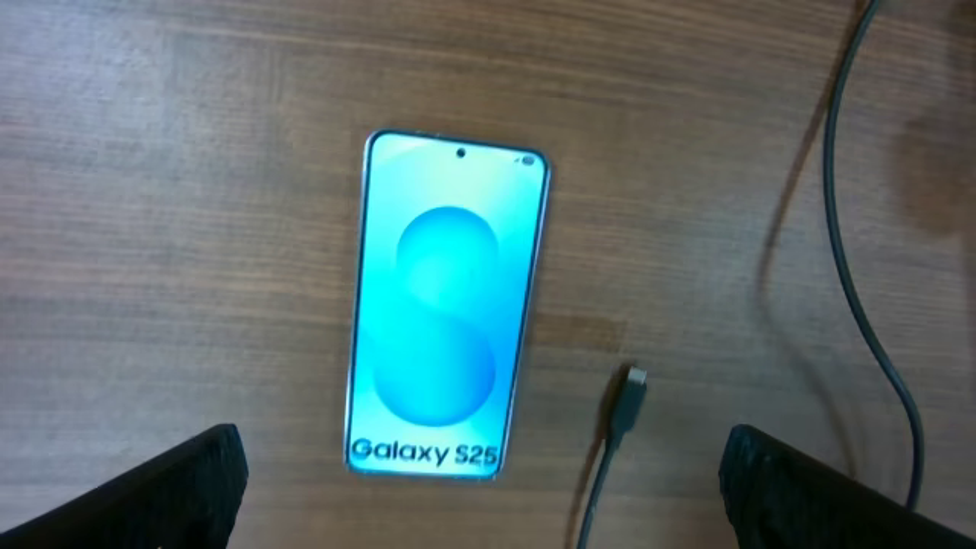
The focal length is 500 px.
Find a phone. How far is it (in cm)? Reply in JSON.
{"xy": [455, 191], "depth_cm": 19.1}
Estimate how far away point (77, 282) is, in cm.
18.8
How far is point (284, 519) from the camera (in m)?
0.224
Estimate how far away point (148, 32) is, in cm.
17.2
